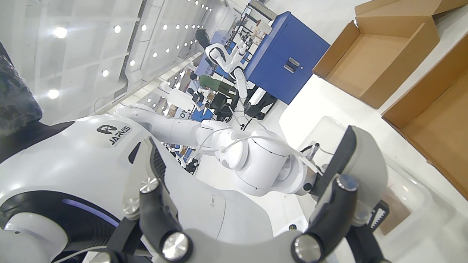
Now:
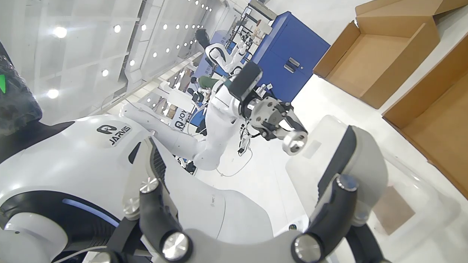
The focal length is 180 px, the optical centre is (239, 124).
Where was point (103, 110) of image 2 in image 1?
[103, 110]
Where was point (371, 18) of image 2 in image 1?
[370, 18]
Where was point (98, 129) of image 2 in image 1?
[98, 129]
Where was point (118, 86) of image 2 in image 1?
[118, 86]
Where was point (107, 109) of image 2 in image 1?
[108, 109]
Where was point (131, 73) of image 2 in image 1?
[132, 74]
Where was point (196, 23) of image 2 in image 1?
[196, 23]
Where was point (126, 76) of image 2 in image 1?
[127, 76]
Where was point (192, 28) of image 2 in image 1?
[193, 28]
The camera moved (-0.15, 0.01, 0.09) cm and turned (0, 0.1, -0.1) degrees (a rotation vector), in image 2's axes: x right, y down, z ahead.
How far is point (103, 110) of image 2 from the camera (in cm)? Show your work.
In image 1: (103, 110)
Lens distortion: too large to triangulate
Depth ≈ 425.6 cm
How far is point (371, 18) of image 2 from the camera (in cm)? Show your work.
In image 1: (370, 18)
Lens distortion: small
Corrected for the turn = (370, 18) rotated by (0, -0.1, 0.1) degrees = (370, 18)
Parallax in x = 370 − 371 = -1 px, too small to triangulate
Depth ≈ 55.4 cm
